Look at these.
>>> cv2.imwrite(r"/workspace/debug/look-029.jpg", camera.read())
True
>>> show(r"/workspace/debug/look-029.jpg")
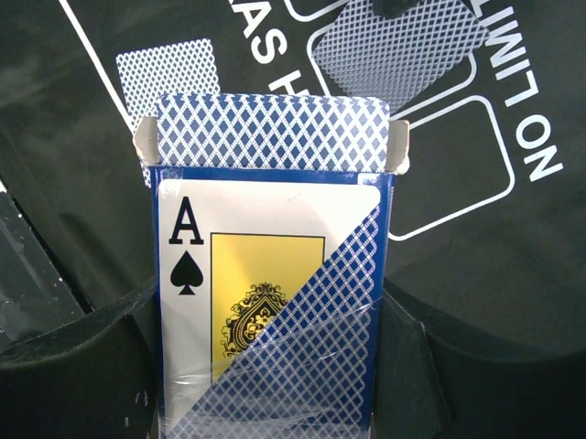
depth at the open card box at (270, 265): 10.9 cm
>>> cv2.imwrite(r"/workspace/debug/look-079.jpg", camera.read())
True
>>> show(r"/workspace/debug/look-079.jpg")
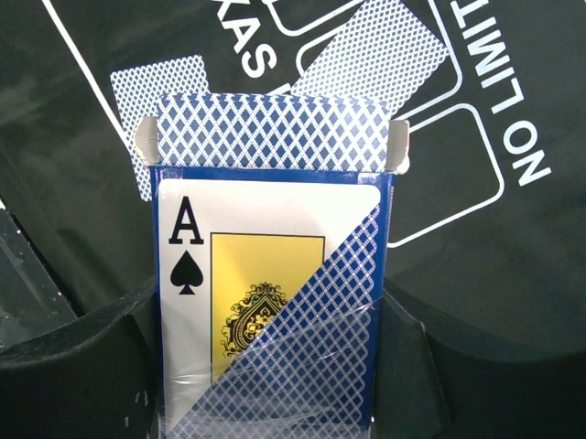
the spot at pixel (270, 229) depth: 10.7 cm
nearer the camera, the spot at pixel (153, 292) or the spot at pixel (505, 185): the spot at pixel (153, 292)
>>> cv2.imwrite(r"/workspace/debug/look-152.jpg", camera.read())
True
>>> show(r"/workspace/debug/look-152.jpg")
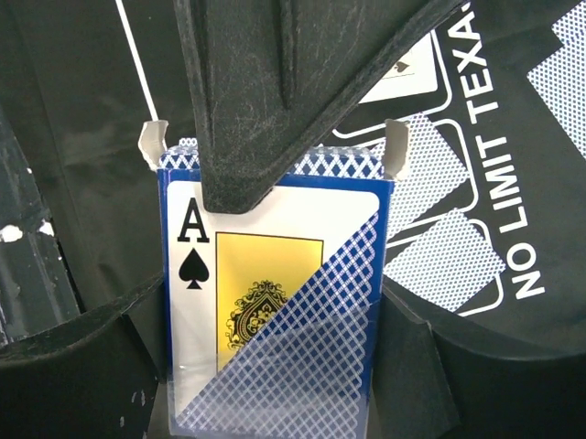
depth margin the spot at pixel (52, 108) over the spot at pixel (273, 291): 17.8 cm
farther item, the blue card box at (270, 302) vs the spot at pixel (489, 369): the blue card box at (270, 302)
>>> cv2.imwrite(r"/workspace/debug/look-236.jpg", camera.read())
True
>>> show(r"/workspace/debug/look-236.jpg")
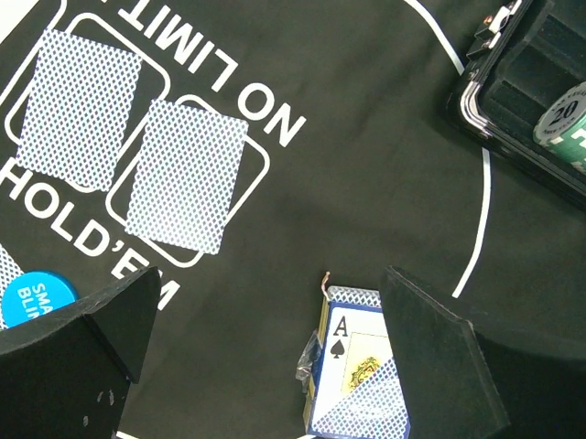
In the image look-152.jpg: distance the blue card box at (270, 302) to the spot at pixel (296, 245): 1.8 cm
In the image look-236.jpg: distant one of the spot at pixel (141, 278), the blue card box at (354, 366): the blue card box at (354, 366)
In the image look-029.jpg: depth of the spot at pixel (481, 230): 28.2 cm
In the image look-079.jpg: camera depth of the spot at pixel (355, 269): 10.9 cm
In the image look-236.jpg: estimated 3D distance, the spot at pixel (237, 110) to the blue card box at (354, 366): 17.6 cm
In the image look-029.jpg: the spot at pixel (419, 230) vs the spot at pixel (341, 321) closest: the spot at pixel (341, 321)
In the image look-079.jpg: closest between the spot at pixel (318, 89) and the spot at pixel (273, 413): the spot at pixel (273, 413)
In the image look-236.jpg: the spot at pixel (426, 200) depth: 25.9 cm
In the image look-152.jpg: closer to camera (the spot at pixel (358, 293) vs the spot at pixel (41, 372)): the spot at pixel (41, 372)
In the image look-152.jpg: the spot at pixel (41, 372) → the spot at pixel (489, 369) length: 7.1 cm
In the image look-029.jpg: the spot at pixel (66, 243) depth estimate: 27.8 cm
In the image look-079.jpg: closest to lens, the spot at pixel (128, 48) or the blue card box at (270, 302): the blue card box at (270, 302)
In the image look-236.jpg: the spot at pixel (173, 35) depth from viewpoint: 23.9 cm
